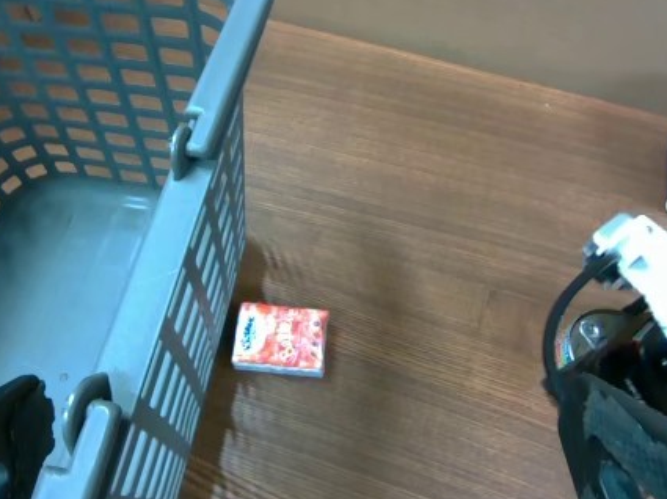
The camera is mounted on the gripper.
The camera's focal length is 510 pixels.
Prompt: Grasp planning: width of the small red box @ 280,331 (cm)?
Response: roughly 7.1cm

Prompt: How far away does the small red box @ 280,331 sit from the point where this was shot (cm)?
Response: roughly 41.1cm

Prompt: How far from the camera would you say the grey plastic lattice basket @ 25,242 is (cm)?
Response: roughly 45.5cm

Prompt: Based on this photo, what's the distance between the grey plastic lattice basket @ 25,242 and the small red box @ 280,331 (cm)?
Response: roughly 24.6cm

